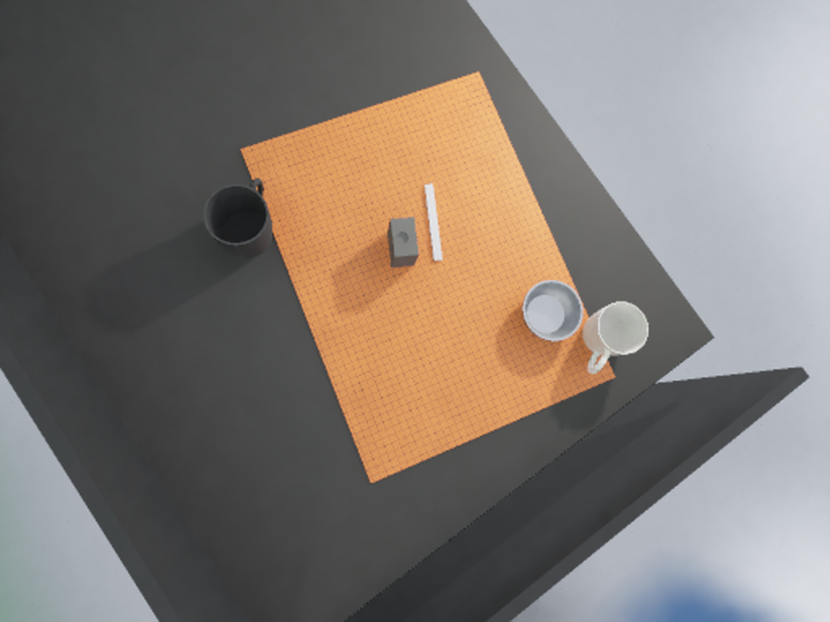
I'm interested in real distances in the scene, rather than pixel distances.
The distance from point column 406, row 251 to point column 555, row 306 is 27.5 cm.
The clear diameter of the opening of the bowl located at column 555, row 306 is 9.3 cm.
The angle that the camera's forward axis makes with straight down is 12 degrees.
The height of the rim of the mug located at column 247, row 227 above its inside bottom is 9.6 cm.
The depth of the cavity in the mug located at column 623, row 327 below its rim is 7.4 cm.
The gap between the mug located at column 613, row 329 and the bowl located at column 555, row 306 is 1.5 cm.
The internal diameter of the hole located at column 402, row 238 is 1.9 cm.
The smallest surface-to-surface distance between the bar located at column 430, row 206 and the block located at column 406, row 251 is 3.4 cm.
